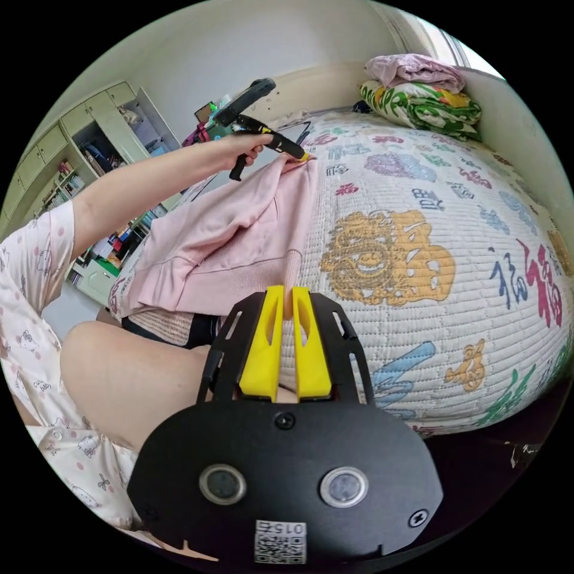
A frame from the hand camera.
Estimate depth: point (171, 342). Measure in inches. 13.0 in.
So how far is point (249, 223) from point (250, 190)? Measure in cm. 12.9 cm.
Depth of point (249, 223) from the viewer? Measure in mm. 329 mm.
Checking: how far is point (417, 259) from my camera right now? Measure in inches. 8.6 in.
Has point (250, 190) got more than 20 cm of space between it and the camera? Yes.
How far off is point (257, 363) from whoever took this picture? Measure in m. 0.069 m.
